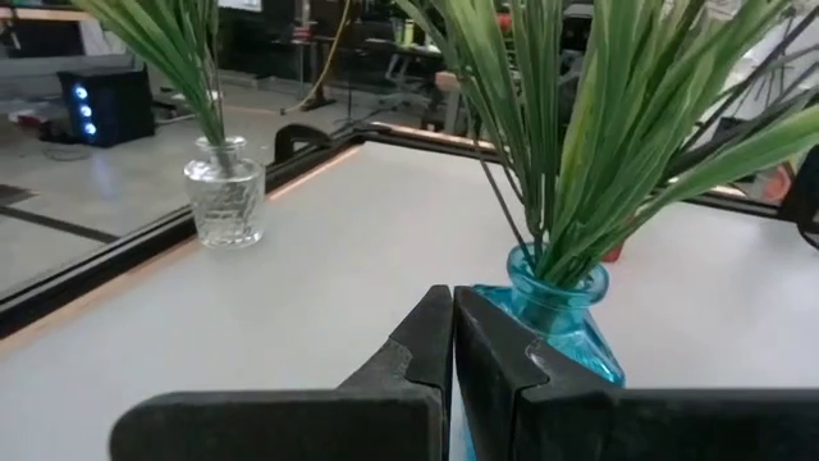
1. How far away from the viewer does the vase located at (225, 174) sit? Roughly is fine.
15in
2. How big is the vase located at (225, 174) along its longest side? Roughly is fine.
4in
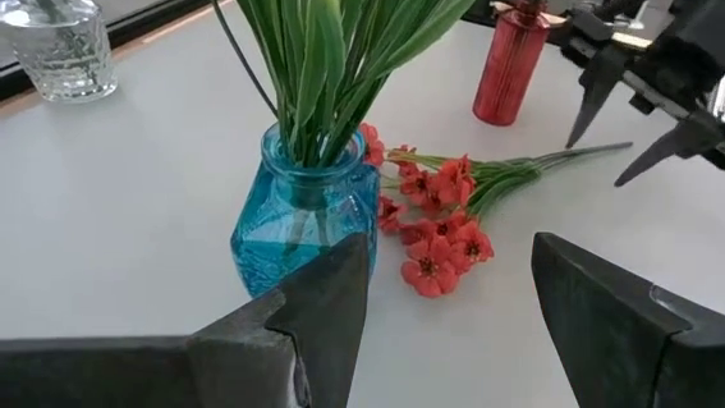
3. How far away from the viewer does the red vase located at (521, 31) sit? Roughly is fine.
16in
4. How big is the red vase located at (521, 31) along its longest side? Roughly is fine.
5in
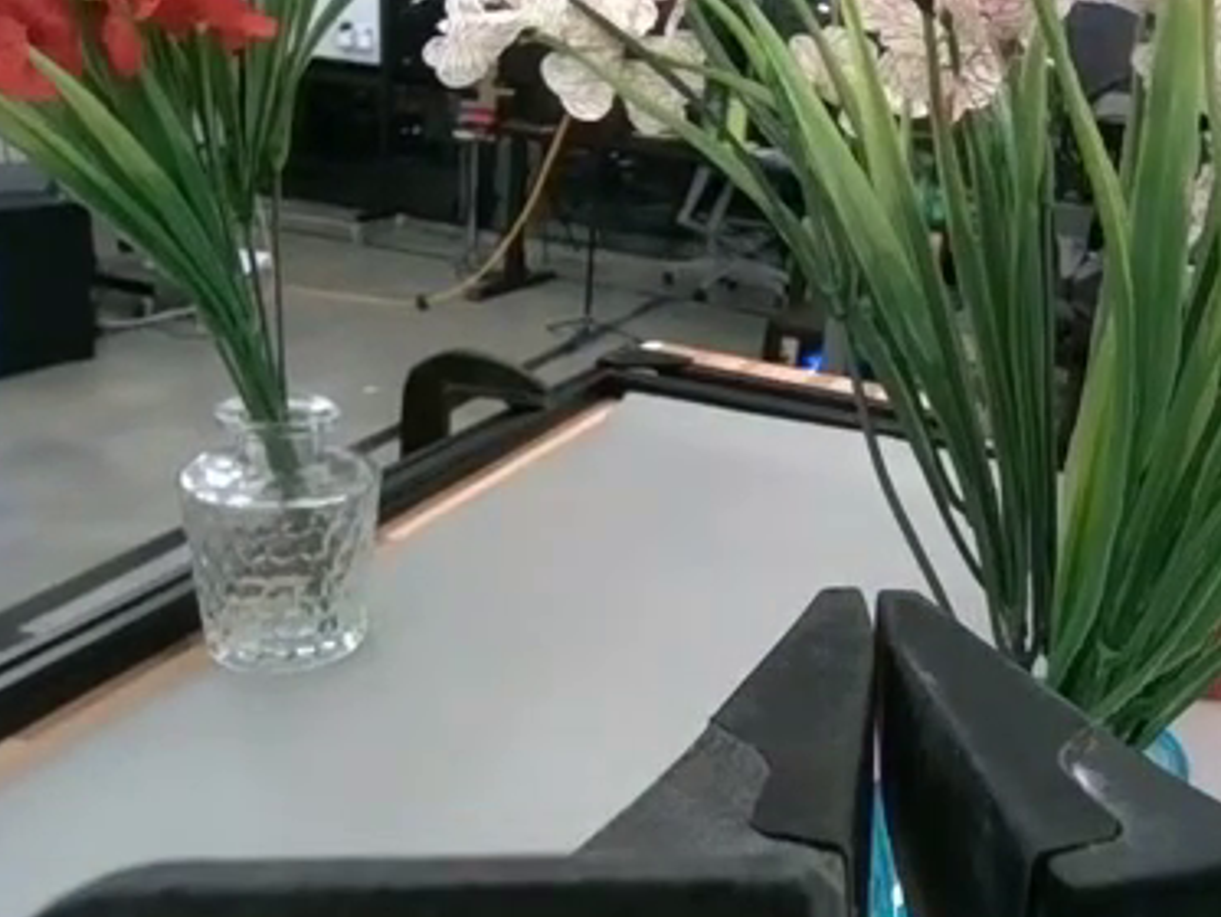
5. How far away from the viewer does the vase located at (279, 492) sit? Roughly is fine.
16in
